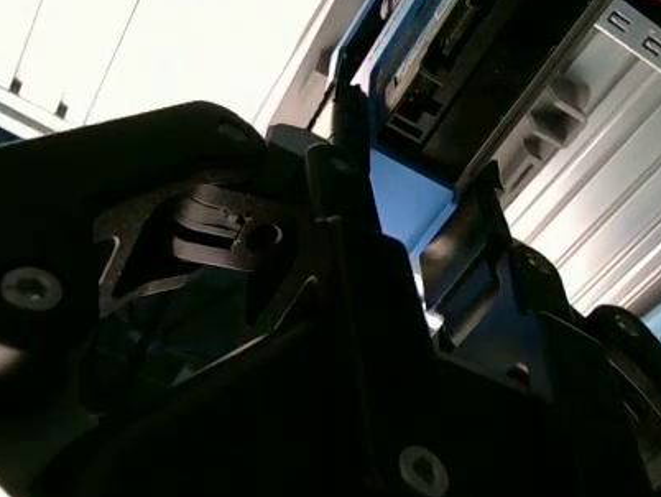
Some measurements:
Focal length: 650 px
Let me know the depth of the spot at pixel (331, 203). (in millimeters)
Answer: 104 mm
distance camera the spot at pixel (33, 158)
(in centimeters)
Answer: 8.4 cm
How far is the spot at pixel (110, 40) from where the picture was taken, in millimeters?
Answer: 500 mm
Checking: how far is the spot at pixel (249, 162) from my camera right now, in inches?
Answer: 4.2 in
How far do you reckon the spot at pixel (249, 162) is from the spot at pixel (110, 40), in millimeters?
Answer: 448 mm
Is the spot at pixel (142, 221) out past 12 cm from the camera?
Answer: No
